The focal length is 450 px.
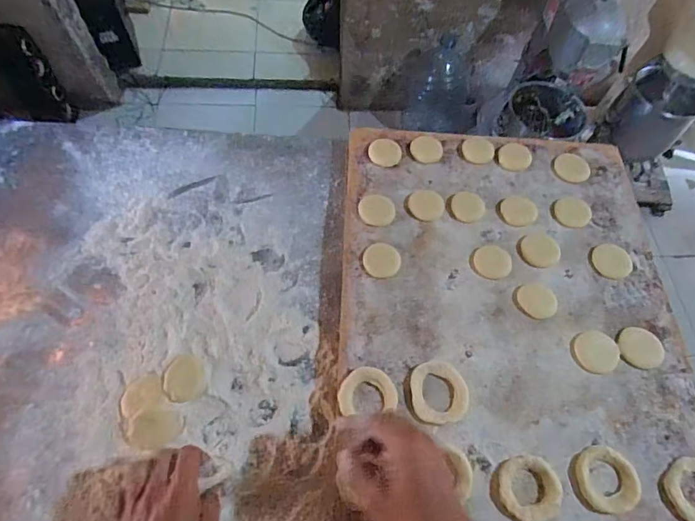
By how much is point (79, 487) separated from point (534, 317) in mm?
525

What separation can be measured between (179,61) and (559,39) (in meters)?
1.646

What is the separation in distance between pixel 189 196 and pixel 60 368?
26.3cm

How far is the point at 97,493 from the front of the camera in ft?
1.543

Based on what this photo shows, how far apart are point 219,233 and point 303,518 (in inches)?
14.33

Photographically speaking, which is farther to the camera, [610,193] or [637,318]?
[610,193]

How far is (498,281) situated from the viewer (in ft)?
1.852

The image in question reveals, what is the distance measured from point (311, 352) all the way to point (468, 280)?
0.707 feet

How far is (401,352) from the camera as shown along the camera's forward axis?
0.517m

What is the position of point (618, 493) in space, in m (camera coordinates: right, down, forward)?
(0.276, 0.237, 0.439)

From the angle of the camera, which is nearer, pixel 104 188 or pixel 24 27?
pixel 104 188

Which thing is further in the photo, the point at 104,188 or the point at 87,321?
the point at 104,188

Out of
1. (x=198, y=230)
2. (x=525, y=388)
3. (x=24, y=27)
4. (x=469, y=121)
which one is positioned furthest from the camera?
(x=469, y=121)

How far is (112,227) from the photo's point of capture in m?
0.623

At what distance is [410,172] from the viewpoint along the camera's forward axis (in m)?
0.651

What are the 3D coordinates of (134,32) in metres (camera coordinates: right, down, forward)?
(-0.997, -1.075, 2.209)

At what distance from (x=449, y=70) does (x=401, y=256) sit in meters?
1.421

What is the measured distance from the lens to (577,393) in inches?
19.35

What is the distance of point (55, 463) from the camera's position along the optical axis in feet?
1.594

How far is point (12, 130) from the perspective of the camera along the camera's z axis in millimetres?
694

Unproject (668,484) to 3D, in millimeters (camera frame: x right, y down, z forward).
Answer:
(333, 232, 443)

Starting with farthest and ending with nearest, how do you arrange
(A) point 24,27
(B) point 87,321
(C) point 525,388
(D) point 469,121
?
(D) point 469,121
(A) point 24,27
(B) point 87,321
(C) point 525,388

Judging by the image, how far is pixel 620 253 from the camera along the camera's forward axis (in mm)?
575
